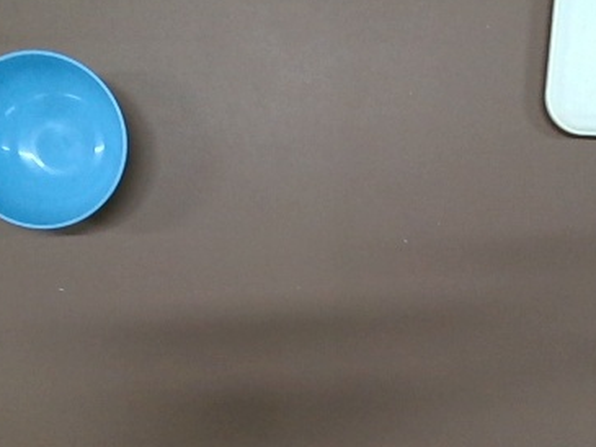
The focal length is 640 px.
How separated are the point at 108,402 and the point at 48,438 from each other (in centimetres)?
6.6

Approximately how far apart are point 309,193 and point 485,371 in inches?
8.93

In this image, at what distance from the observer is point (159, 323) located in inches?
21.79

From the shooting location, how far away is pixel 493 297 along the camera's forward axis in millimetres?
561

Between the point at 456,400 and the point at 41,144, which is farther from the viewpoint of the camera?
the point at 456,400

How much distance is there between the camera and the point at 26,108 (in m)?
0.52

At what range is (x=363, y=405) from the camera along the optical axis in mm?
564

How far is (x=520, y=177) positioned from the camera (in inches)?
21.84

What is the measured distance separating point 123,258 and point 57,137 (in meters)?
0.11

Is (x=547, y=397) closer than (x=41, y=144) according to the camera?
No

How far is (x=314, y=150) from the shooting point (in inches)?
21.57

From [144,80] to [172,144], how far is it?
57mm

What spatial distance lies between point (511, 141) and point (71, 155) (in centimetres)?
37.5

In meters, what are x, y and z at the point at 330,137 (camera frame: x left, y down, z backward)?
(-0.028, -0.072, -0.547)

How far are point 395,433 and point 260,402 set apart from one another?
0.418ft

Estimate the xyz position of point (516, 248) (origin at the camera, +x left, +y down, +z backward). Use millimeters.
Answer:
(-193, 23, -559)

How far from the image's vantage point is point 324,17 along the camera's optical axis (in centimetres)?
54.1

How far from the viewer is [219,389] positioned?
55.9cm

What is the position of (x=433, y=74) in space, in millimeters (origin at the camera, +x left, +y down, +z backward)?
(-115, -126, -547)

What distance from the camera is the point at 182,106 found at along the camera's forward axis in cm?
54.2
